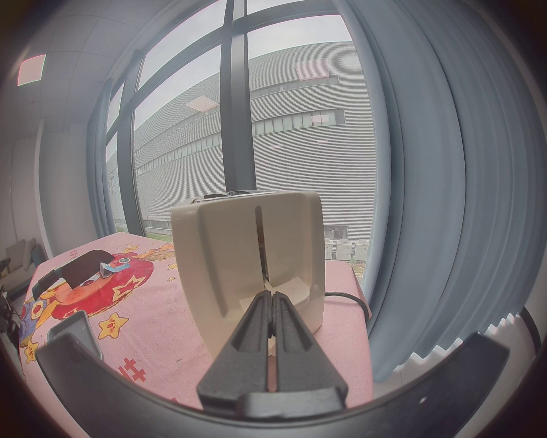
* **closer to camera (the surface at (x=218, y=326) vs the surface at (x=292, y=132)):** the surface at (x=218, y=326)
* **the surface at (x=348, y=123) distance from lens:** 0.463 m
* **the surface at (x=214, y=160) or the surface at (x=376, y=320) in front:** the surface at (x=376, y=320)
* **depth reading for the surface at (x=224, y=272):** 0.090 m
* **the surface at (x=198, y=271) z distance from camera:** 0.082 m
* **the surface at (x=348, y=123) to the surface at (x=198, y=271) straight line:** 0.637 m
* **distance between the surface at (x=376, y=320) and the surface at (x=218, y=326):** 0.659 m
